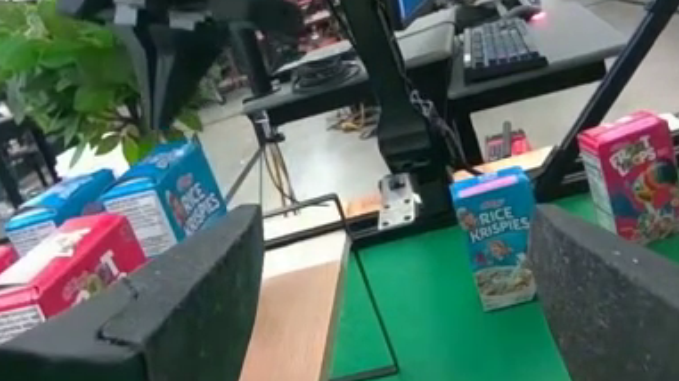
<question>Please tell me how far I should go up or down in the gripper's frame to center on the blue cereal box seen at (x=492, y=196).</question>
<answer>18.1 cm down</answer>
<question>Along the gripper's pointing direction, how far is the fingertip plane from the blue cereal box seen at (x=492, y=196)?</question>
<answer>37.4 cm</answer>
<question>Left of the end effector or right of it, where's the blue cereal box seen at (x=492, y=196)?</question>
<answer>right</answer>
